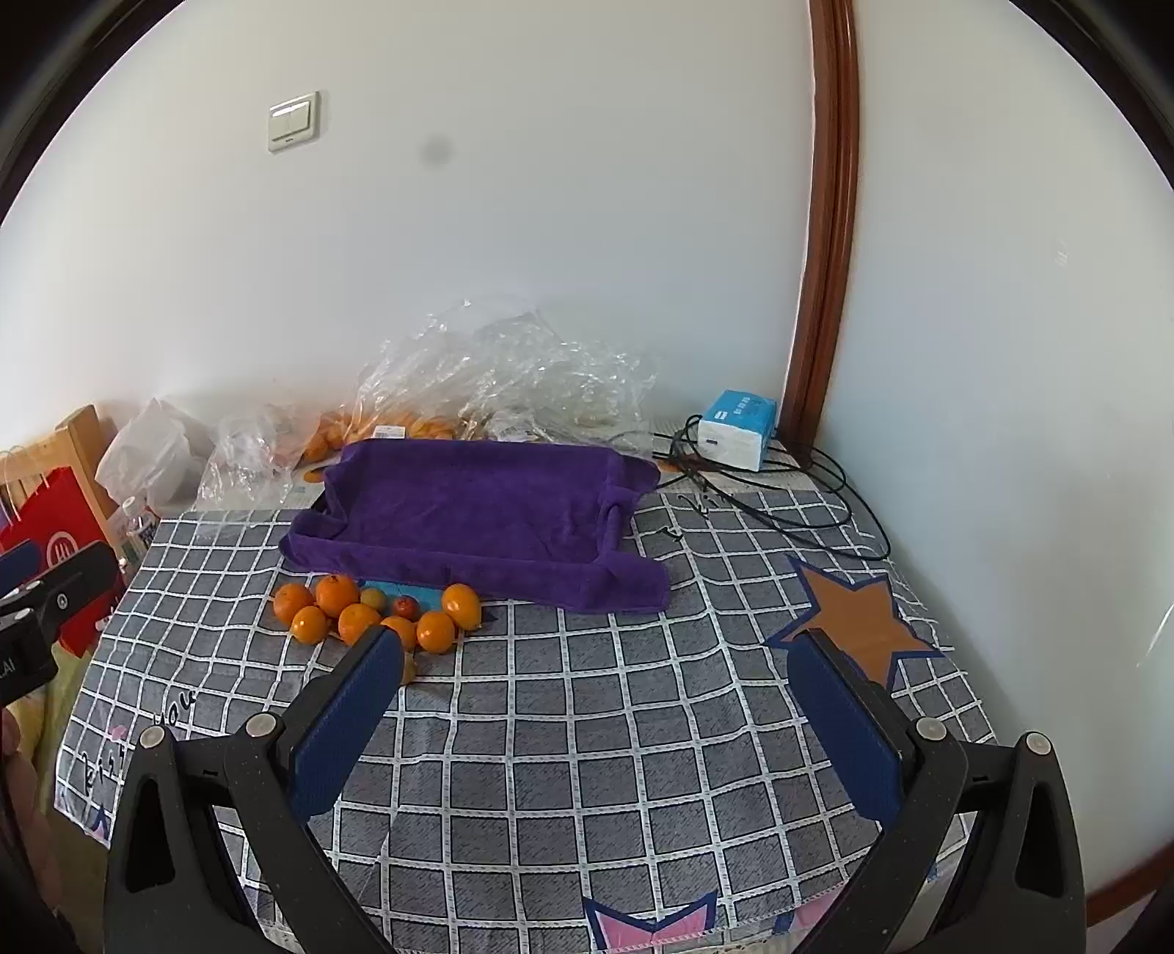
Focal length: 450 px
Q: Looking at the picture, what's the actual width of the blue-and-white box? (in cm)
A: 9.6
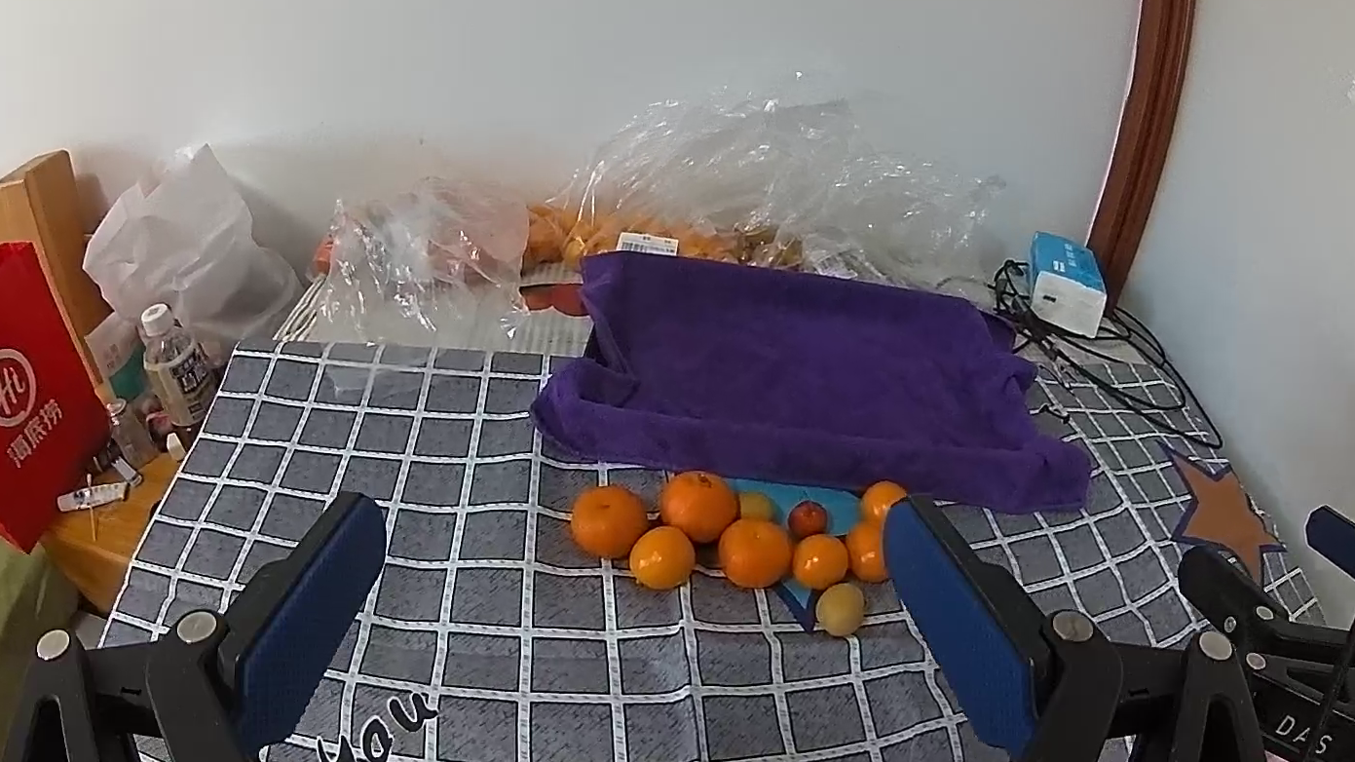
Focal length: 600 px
Q: Looking at the picture, what's the actual width of the outer orange? (in cm)
A: 3.9
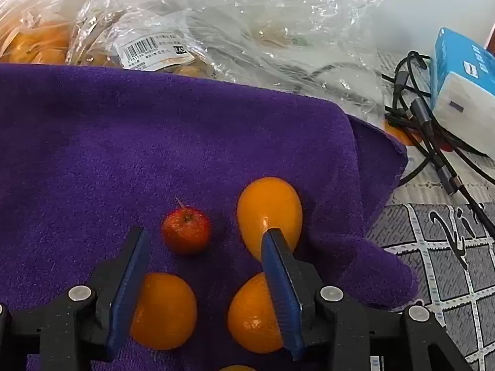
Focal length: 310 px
Q: Looking at the picture, what's the actual width of the small red fruit @ x=187, y=231? (in cm)
A: 2.4
